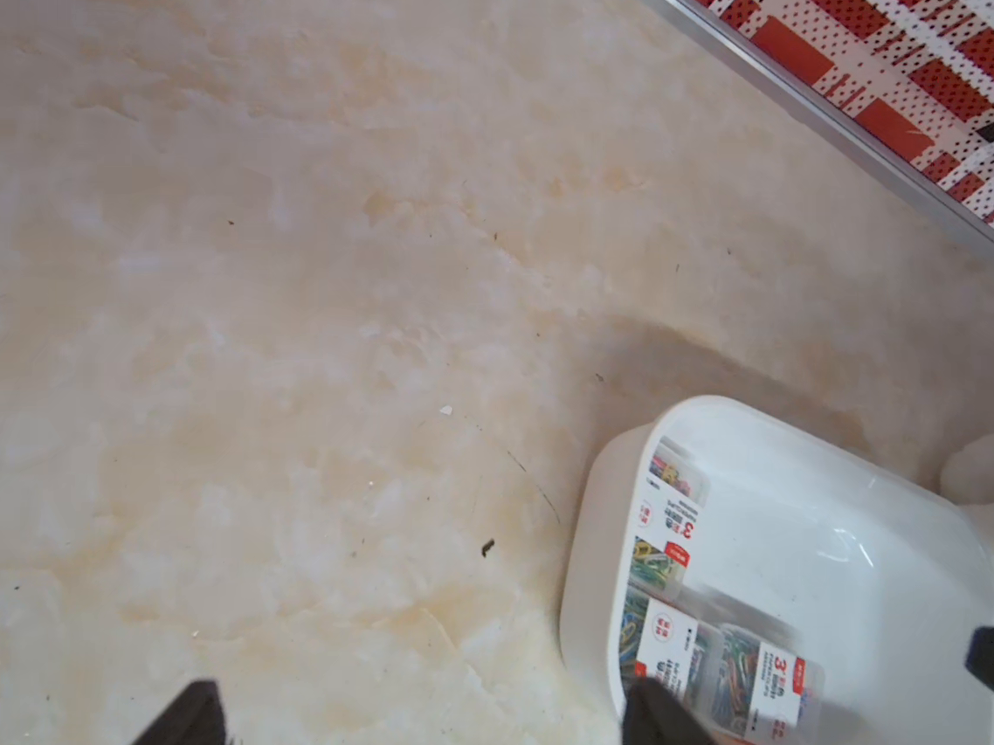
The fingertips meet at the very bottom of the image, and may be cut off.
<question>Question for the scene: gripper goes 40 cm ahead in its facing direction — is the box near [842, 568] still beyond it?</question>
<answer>No.</answer>
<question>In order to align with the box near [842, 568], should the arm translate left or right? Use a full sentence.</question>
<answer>Compared with the jaws, the box near [842, 568] is off to the right.</answer>
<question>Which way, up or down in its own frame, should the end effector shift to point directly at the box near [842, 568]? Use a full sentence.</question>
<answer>For pointing at the box near [842, 568], the required vertical shift in the gripper's own frame is down.</answer>
